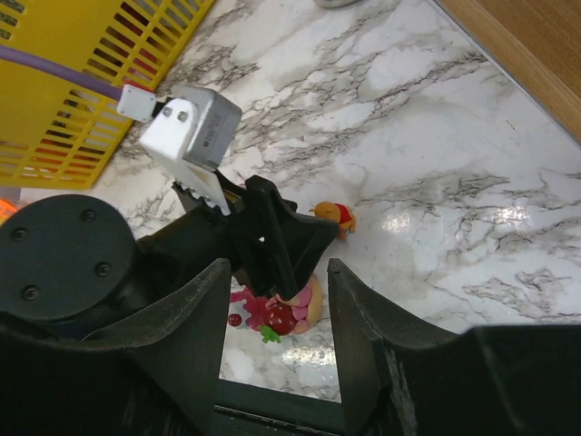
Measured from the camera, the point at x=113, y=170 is 22 inches away.
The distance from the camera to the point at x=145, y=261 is 8 inches.
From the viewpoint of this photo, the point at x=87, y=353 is 2 inches away.
